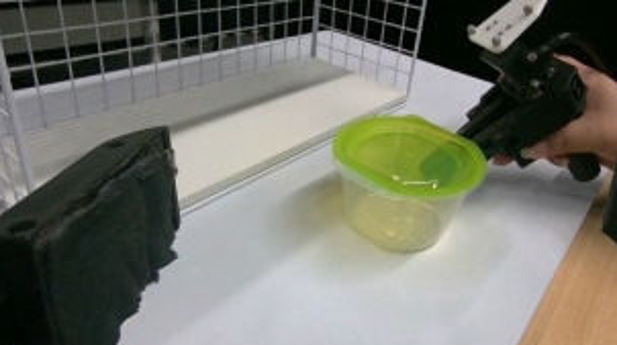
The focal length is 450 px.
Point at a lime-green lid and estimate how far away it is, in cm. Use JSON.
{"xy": [407, 156], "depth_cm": 34.0}
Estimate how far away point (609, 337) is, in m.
0.28
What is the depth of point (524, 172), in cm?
42.8
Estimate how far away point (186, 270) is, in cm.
26.8
